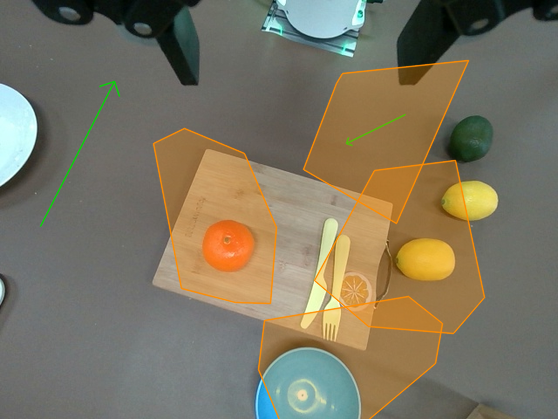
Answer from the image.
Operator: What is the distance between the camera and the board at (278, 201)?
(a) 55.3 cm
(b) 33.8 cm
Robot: (a)
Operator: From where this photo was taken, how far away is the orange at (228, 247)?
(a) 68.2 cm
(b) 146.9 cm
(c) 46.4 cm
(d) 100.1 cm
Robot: (c)
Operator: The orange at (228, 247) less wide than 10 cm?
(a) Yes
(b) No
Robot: (a)
